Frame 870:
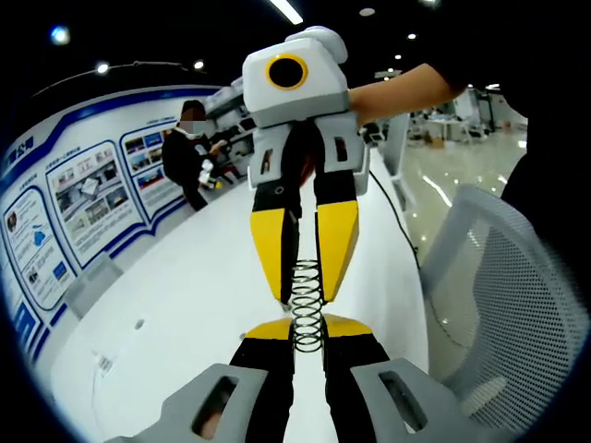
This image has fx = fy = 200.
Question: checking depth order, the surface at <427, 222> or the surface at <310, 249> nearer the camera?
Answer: surface at <310, 249>

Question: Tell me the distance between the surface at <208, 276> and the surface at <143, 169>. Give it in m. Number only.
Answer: 2.15

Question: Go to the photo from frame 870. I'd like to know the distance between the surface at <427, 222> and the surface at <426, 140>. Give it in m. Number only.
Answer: 3.80

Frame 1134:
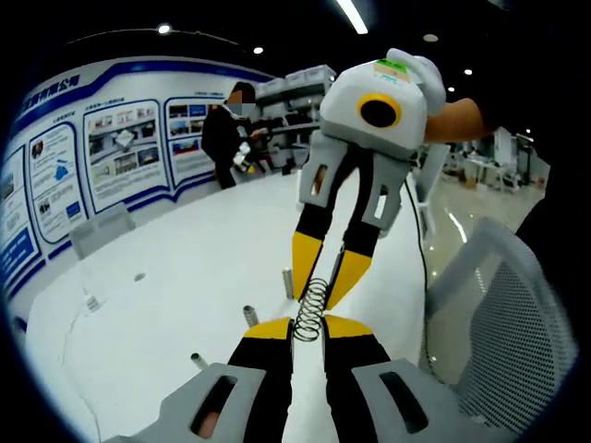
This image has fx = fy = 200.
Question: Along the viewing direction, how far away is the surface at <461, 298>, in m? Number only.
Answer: 0.20

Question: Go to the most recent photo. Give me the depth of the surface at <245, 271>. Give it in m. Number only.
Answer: 0.40

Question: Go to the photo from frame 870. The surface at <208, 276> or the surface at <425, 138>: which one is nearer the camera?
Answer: surface at <208, 276>

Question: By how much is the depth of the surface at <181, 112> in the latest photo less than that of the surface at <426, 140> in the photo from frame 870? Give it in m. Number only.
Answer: 2.20

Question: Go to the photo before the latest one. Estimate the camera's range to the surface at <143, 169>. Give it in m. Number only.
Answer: 1.66

